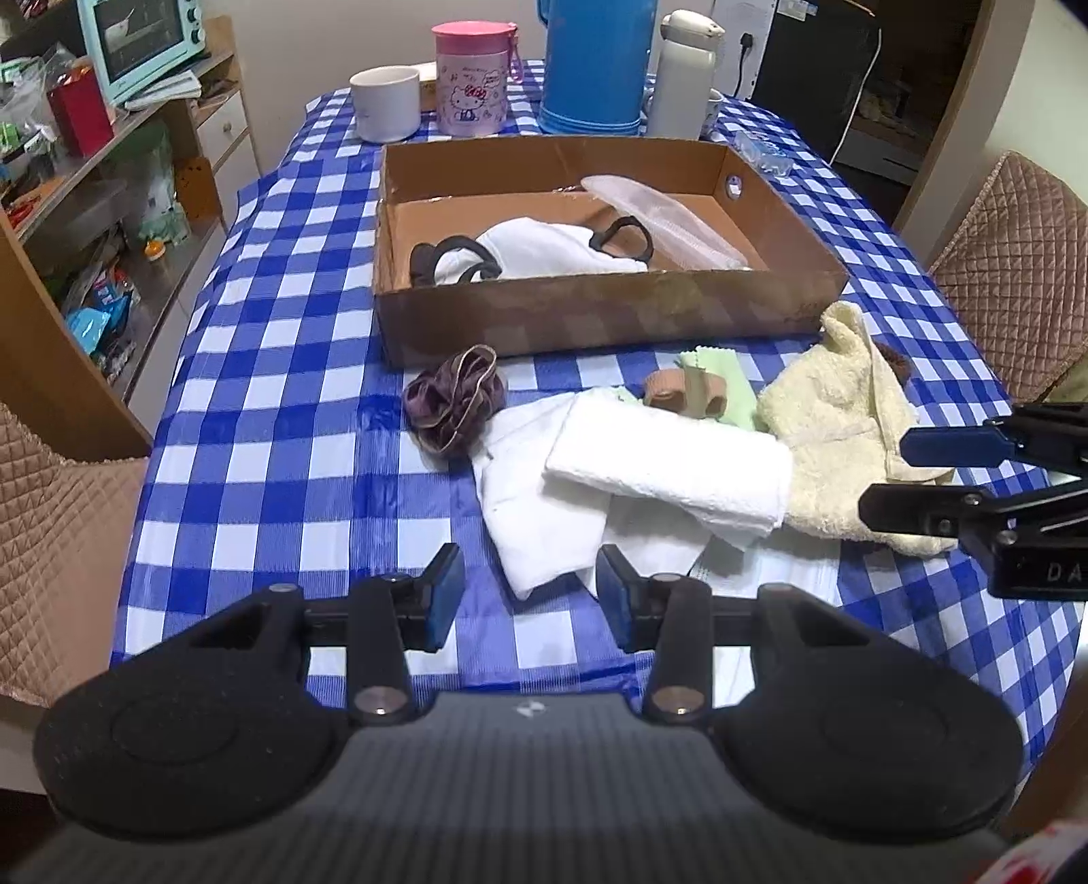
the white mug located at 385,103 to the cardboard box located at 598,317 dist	0.397m.
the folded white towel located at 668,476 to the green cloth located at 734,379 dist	0.117m.
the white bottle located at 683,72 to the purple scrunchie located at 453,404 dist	0.491m.
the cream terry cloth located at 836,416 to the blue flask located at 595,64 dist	0.459m.
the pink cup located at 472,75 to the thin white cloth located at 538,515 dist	0.499m.
